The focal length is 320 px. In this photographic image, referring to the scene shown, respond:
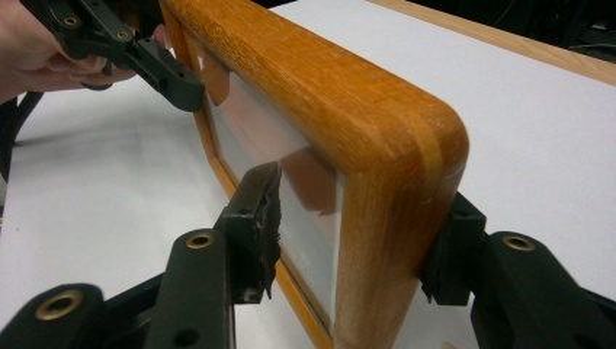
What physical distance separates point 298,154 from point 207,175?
18.6cm

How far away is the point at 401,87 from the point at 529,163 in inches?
8.64

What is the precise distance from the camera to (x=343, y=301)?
80 millimetres

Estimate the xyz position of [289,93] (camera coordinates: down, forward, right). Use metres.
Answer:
(-0.018, 0.070, -0.004)

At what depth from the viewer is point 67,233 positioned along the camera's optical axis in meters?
0.223

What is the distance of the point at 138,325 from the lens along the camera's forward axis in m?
0.065

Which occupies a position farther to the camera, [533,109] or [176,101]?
[533,109]

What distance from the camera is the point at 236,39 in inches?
3.53

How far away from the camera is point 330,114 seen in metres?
0.061

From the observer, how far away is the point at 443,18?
0.452m

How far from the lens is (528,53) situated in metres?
0.363

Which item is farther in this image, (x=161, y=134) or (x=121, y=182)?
(x=161, y=134)

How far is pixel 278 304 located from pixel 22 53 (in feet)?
0.750

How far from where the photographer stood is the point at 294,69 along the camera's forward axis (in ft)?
0.241

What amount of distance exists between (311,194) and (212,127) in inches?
5.25

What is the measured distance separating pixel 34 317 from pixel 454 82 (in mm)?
349

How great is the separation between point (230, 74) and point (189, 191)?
14.9cm

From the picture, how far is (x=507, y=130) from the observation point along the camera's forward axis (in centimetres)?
25.9

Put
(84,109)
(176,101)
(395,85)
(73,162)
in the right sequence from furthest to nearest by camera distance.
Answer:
(84,109)
(73,162)
(176,101)
(395,85)

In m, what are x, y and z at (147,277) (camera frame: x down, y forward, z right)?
(0.063, 0.193, -0.098)

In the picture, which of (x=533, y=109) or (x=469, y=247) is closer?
(x=469, y=247)

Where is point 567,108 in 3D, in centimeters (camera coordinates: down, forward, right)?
(-5.7, 27.3, 22.6)

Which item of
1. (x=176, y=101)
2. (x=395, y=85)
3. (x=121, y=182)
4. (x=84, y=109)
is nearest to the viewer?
(x=395, y=85)
